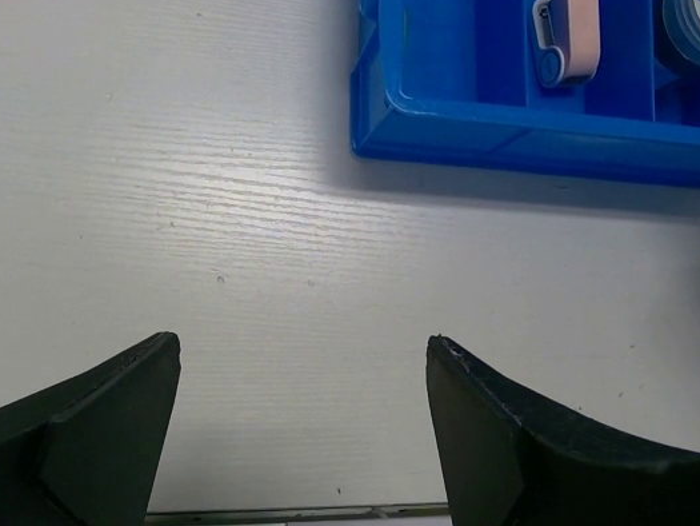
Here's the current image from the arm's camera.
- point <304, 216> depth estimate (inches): 12.7
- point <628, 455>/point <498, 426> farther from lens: point <498, 426>
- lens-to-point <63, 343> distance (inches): 11.0
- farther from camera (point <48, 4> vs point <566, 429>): point <48, 4>
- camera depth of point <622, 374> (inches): 14.5
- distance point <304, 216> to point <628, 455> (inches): 10.6
